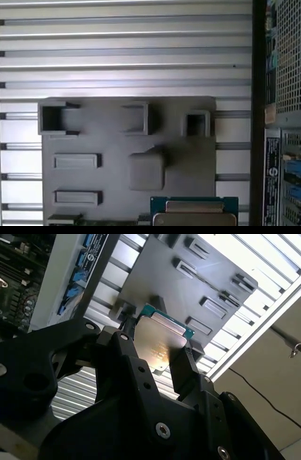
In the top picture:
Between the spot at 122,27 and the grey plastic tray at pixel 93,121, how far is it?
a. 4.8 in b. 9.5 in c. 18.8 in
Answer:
a.
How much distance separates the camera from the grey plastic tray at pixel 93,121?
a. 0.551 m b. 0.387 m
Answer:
b.
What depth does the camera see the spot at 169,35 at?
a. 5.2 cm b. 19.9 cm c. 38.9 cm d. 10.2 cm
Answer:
c.
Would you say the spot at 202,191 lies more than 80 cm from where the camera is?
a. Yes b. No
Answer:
b.
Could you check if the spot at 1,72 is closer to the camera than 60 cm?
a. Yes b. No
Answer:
a.
